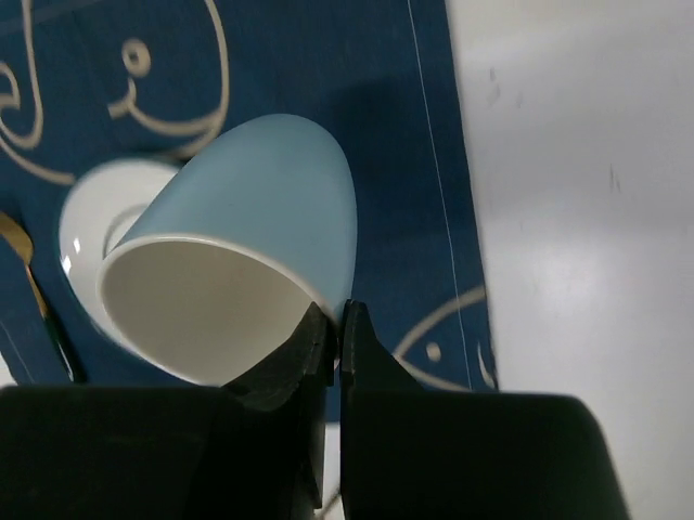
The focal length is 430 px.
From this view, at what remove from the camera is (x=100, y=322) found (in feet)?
1.19

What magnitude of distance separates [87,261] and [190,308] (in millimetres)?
233

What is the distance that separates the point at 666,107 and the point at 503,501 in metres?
0.28

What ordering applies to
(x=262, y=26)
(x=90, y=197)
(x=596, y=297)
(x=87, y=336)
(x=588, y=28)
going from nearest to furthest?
1. (x=588, y=28)
2. (x=262, y=26)
3. (x=596, y=297)
4. (x=90, y=197)
5. (x=87, y=336)

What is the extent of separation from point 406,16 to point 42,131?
27.1cm

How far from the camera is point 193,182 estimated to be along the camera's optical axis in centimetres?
13.4

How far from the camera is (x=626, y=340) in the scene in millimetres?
287

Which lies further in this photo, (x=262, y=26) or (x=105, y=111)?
(x=105, y=111)

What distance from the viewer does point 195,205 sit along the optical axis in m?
0.12

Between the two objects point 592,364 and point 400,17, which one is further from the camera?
point 592,364

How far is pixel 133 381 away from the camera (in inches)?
15.52

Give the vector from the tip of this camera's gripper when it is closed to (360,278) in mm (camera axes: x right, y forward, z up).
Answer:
(9, 157, 3)

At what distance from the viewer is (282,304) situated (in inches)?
7.15

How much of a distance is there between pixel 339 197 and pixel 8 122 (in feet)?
1.00

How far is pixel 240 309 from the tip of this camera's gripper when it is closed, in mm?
52

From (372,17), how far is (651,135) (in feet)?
0.56

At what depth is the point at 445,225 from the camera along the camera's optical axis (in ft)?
0.92

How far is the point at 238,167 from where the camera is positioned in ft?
0.45

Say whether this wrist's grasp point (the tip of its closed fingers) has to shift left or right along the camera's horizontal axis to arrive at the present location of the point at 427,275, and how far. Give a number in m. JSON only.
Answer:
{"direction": "right", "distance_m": 0.055}

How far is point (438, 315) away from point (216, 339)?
178mm

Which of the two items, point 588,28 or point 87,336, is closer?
point 588,28

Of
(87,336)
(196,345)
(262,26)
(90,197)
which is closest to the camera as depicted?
(196,345)

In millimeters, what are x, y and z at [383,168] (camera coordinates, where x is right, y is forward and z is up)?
(17, 272, 56)

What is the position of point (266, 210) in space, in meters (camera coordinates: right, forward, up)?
(-0.027, 0.126, 0.014)

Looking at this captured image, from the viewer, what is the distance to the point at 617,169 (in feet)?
0.81

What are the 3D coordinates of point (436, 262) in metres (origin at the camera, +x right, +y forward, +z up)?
(0.054, 0.290, -0.004)

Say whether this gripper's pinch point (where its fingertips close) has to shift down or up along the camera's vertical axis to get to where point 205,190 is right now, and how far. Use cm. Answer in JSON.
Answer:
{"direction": "up", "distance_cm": 3.9}
